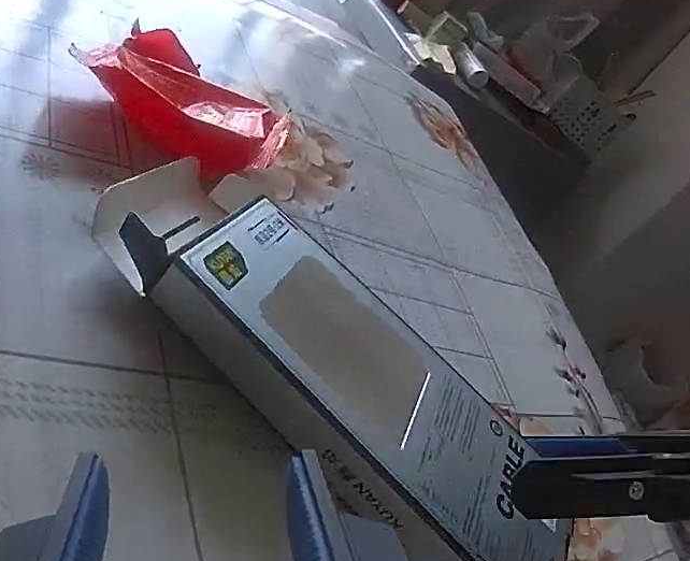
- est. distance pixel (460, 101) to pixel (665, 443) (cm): 85.0
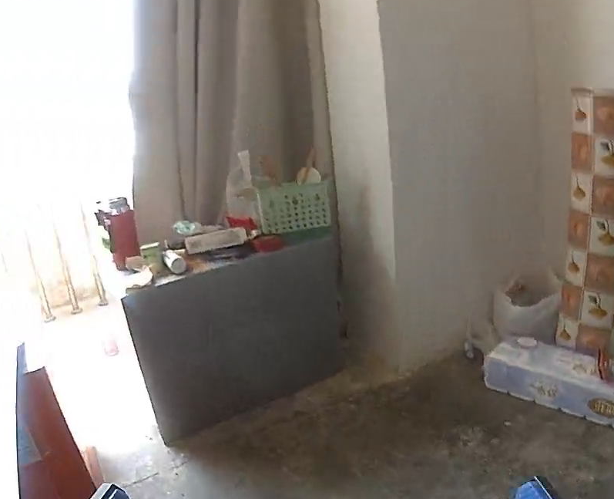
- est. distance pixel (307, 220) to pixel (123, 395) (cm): 76.9
